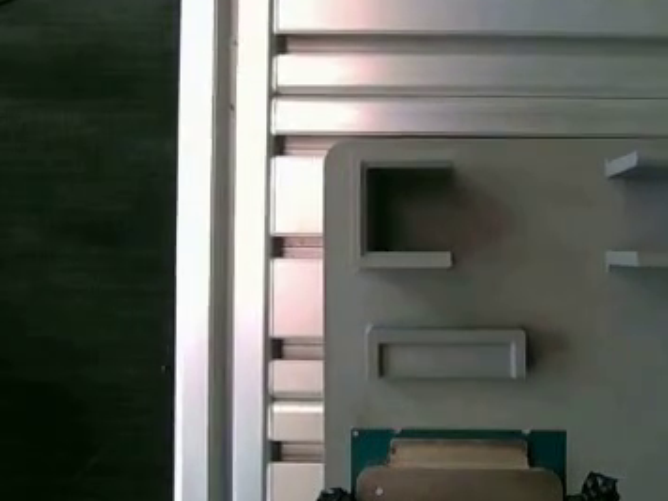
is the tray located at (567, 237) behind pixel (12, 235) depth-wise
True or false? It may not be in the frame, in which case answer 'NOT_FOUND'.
False
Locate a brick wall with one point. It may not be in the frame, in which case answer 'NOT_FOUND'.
NOT_FOUND
